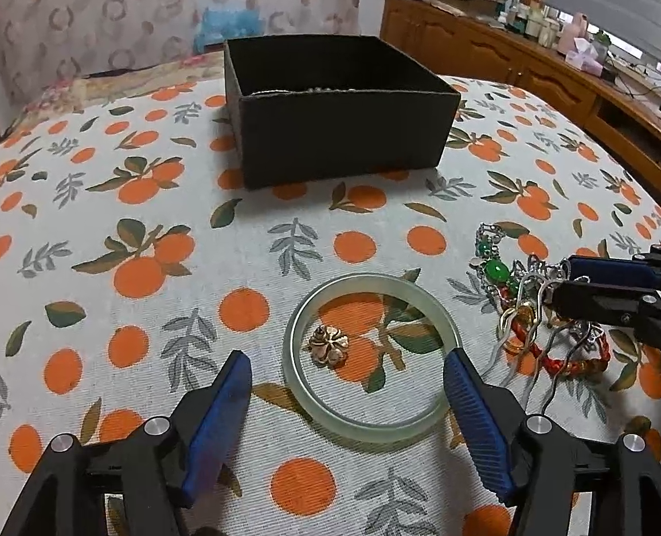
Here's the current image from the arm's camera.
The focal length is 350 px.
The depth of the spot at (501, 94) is 0.354 m.
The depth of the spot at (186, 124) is 0.236 m.
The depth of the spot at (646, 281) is 0.128 m.
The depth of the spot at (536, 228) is 0.198 m.
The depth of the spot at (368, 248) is 0.171 m.
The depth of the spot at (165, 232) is 0.166 m.
